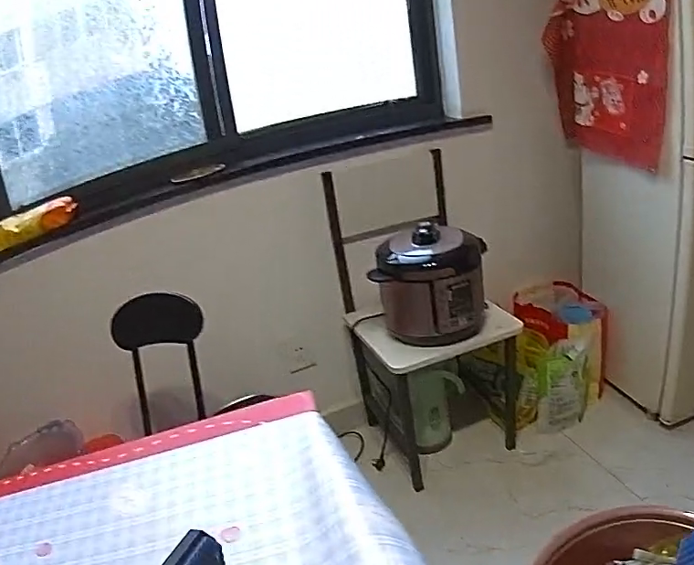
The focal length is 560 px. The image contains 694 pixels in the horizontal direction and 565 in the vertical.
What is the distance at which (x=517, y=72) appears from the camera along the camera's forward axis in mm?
1613

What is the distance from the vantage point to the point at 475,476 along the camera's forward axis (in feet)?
4.98

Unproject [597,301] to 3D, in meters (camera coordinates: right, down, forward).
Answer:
(0.818, 0.047, 1.717)

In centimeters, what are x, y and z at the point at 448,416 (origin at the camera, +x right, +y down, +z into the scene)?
(30.5, 40.2, 164.1)

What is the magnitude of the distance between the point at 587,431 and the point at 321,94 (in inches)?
51.59

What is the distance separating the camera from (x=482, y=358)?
5.410 ft

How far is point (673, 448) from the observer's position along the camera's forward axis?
141.4cm

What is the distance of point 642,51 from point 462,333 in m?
0.89

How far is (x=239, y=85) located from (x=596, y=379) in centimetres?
143.6

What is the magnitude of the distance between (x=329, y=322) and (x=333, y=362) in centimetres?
13.9

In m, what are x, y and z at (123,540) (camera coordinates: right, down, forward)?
(-0.271, 0.282, 0.566)

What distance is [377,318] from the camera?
1.60m

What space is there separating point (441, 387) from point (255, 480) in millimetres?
1046

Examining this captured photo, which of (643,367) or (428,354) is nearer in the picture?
(428,354)

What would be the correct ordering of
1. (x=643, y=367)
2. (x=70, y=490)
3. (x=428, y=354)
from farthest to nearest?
1. (x=643, y=367)
2. (x=428, y=354)
3. (x=70, y=490)

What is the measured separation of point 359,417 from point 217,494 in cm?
123.4

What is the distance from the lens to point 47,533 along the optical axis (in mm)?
596

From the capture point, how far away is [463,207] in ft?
5.61

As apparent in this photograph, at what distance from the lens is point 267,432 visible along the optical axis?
703 mm

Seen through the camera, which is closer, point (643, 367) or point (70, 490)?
point (70, 490)

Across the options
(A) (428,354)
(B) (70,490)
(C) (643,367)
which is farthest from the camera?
(C) (643,367)

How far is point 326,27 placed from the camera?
1.56 metres

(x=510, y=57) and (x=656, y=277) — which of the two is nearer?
(x=656, y=277)
